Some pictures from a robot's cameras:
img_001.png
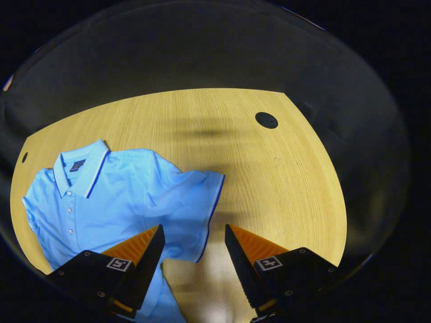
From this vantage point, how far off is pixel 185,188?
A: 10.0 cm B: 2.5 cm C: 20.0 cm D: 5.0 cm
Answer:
C
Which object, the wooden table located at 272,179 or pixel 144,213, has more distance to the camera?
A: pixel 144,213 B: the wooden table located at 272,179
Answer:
B
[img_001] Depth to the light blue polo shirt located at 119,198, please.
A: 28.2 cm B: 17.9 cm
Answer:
B
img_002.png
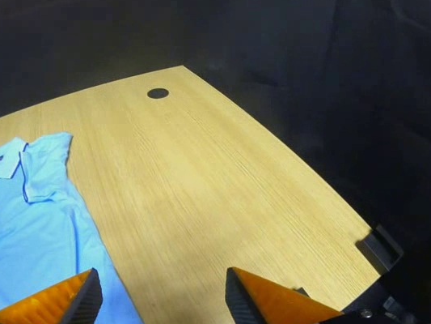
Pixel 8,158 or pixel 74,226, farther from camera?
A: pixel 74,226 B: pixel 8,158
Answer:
B
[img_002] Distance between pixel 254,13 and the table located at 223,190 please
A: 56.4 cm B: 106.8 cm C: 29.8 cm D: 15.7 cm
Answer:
A
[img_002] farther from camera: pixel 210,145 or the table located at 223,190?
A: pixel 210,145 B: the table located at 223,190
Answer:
A
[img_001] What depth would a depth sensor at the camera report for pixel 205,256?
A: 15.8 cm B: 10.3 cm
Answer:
A
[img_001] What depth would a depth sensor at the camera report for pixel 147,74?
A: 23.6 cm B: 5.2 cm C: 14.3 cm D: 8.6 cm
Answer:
A
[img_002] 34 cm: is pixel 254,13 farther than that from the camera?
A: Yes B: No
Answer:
A
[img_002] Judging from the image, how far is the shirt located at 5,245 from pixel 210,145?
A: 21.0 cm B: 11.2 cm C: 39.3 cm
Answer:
C
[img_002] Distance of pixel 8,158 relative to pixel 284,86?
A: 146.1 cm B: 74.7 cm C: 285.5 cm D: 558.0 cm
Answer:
B
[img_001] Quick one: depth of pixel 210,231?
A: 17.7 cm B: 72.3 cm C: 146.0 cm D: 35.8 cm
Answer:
A
